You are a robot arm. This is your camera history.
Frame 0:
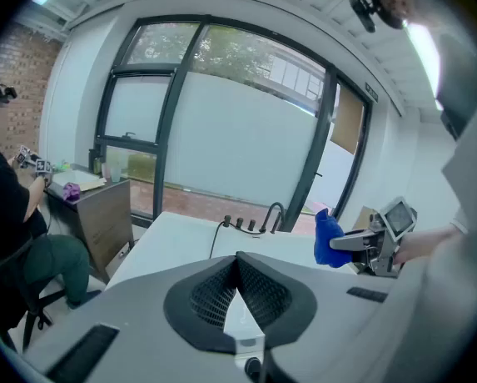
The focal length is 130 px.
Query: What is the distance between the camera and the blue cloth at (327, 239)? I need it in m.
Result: 0.25 metres.
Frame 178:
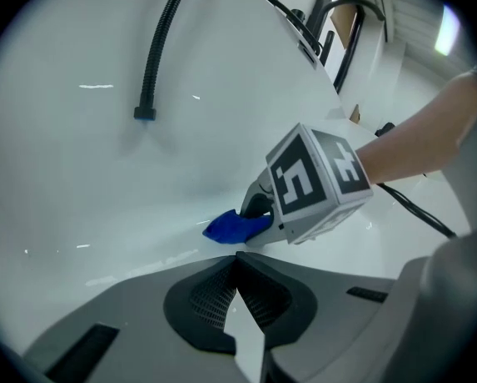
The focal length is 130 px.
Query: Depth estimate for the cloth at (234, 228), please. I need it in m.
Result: The depth is 0.19 metres.
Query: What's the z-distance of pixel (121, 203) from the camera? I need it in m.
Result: Roughly 0.13 metres.
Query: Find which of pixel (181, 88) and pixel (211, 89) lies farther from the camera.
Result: That would be pixel (211, 89).
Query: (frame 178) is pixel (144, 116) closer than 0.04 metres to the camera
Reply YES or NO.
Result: NO
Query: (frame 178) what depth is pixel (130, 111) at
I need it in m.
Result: Around 0.10 metres.
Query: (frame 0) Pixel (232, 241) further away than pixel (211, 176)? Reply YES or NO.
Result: NO
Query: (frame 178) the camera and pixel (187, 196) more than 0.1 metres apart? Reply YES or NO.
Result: YES
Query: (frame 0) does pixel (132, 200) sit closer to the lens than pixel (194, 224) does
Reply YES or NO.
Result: NO
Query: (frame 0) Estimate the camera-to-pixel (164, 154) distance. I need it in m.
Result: I'd estimate 1.13 metres.
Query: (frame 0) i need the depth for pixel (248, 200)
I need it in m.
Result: Somewhere near 1.46 metres.
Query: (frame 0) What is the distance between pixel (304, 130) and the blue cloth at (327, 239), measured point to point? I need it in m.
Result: ~1.44 metres
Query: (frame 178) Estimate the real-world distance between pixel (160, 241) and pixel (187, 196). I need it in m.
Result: It's about 0.08 metres.
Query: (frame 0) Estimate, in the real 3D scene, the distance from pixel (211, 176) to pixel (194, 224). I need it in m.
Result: My estimate is 0.61 metres.
